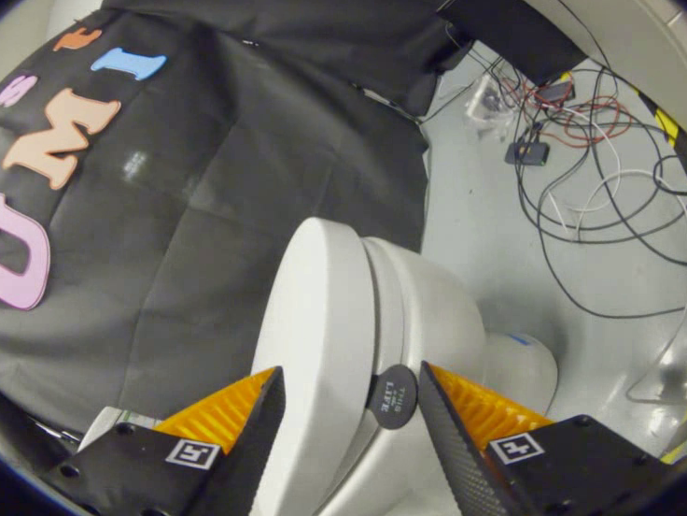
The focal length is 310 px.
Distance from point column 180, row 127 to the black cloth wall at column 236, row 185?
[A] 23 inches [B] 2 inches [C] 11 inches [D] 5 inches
[C] 11 inches
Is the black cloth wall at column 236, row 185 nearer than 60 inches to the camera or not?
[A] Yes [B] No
[A] Yes
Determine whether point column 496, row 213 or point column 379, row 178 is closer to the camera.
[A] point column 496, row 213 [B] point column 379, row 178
[A] point column 496, row 213
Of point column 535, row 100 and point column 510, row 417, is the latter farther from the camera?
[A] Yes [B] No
[B] No
